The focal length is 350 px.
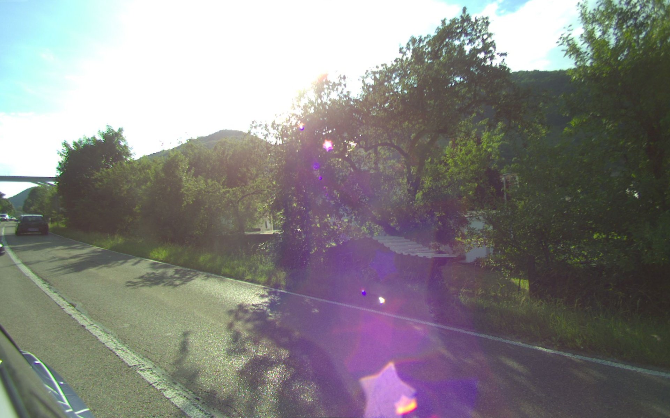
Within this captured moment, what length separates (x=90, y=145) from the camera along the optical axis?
2990 cm

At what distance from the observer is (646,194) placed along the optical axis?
486cm

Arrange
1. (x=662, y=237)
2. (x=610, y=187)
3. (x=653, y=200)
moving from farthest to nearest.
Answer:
(x=610, y=187) → (x=653, y=200) → (x=662, y=237)

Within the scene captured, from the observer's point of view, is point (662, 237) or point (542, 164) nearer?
point (662, 237)

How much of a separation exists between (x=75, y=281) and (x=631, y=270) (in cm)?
1040

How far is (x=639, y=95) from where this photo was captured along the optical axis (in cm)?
470

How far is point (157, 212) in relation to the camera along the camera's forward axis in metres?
16.5

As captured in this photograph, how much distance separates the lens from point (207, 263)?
9728 millimetres

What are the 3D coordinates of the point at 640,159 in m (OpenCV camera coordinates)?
(4.82, -0.74, 5.39)

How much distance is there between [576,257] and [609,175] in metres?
1.55

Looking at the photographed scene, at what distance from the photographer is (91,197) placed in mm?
25204

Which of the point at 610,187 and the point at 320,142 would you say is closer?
the point at 610,187

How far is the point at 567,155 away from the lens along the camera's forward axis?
584cm

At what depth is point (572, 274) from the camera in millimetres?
5917

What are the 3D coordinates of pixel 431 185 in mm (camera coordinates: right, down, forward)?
(3643, -778, 12535)

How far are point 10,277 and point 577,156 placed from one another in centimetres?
1214

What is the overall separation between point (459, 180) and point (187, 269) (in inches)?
334

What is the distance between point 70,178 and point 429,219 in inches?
1129

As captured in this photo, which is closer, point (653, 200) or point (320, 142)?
point (653, 200)

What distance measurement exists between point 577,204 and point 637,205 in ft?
2.16

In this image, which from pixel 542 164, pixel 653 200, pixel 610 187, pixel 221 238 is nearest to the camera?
pixel 653 200

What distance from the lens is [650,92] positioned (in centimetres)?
484

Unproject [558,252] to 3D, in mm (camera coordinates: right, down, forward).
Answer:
(4070, 777, 6206)
